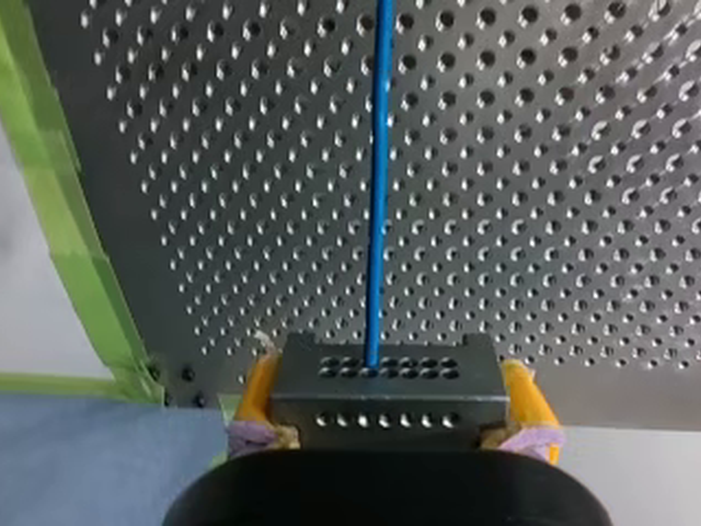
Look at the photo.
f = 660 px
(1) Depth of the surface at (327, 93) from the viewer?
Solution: Approximately 36.2 centimeters.
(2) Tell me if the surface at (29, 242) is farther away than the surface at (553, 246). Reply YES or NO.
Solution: YES.
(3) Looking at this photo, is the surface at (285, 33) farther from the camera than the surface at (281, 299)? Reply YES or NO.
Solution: NO.
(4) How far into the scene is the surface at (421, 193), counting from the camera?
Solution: Approximately 39.0 centimeters.
